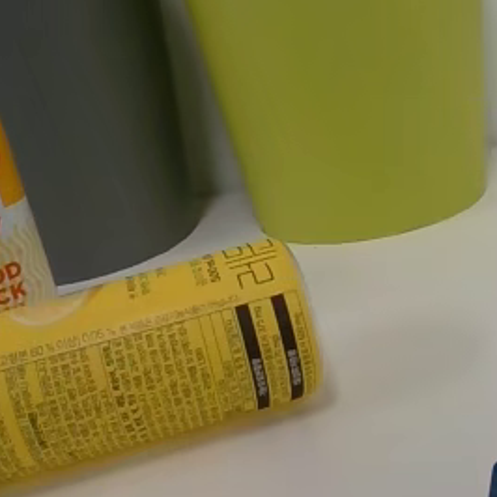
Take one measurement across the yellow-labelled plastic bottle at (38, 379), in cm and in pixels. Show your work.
Real size ~ 6.5 cm
Opposite edges: (19, 309), (65, 474)
Size in pixels = sqrt((65 - 19)**2 + (474 - 309)**2) = 171 px
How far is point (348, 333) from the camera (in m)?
0.339
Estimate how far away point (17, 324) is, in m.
0.267
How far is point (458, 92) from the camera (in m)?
0.428
